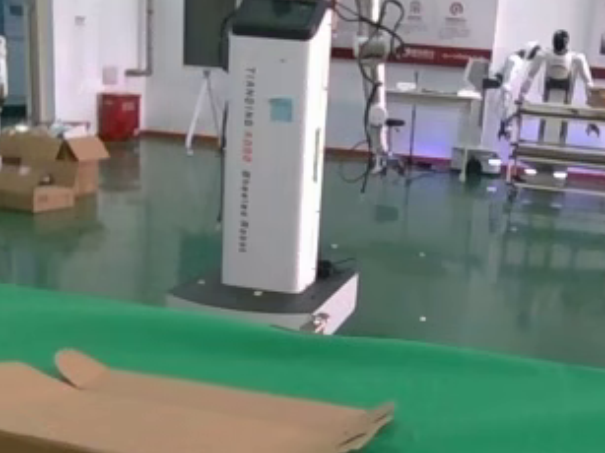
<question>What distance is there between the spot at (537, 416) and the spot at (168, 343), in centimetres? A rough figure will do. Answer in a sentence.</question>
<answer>The distance separating the spot at (537, 416) and the spot at (168, 343) is roughly 37 centimetres.</answer>
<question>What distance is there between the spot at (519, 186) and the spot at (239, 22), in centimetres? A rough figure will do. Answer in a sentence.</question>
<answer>The distance separating the spot at (519, 186) and the spot at (239, 22) is roughly 400 centimetres.</answer>
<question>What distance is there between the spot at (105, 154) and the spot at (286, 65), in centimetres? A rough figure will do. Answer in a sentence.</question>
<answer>The distance separating the spot at (105, 154) and the spot at (286, 65) is roughly 355 centimetres.</answer>
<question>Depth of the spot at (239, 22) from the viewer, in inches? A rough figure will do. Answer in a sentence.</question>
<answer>Seen from the camera, the spot at (239, 22) lies at a depth of 100 inches.</answer>
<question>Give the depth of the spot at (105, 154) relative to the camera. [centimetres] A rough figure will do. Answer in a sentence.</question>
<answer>The range from the camera to the spot at (105, 154) is 580 centimetres.</answer>
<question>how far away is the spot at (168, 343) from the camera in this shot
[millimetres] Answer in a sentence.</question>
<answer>Looking through the camera, the spot at (168, 343) is about 791 millimetres away.</answer>
